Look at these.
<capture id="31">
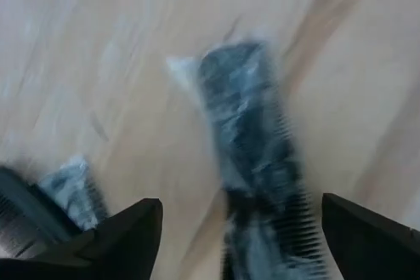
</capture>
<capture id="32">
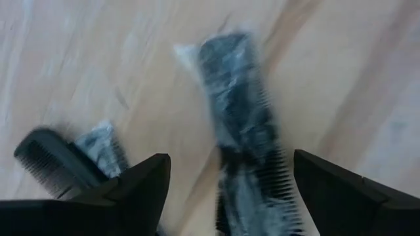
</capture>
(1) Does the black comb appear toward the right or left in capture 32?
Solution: Left.
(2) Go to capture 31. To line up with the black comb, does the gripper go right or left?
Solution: Left.
